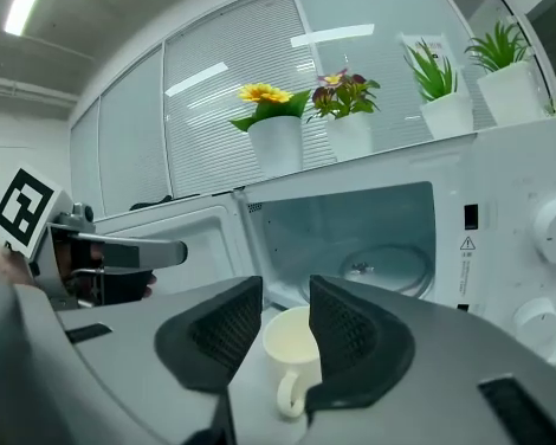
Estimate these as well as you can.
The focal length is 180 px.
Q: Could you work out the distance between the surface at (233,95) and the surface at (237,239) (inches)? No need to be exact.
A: 38 in
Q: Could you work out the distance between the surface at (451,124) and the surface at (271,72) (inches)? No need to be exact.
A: 40 in
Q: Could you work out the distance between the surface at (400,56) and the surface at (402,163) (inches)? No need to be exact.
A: 43 in
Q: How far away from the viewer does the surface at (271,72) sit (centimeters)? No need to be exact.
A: 79 cm
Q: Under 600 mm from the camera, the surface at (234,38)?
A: no
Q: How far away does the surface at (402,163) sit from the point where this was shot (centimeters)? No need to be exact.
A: 13 cm
